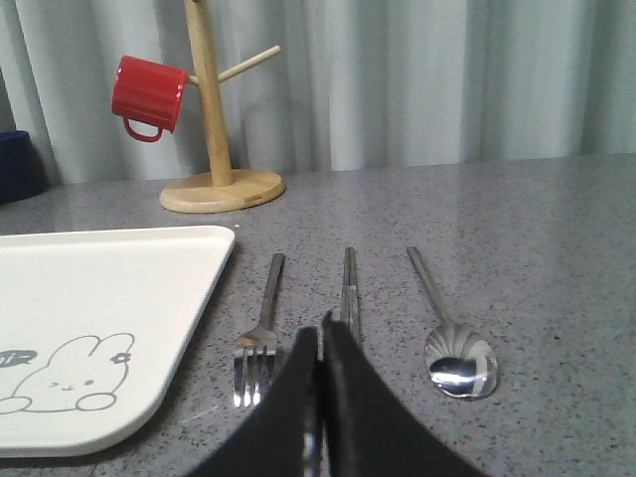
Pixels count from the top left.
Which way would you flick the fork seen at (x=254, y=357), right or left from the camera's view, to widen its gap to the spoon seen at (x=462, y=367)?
left
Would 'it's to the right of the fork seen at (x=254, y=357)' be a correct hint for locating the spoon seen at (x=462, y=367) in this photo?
yes
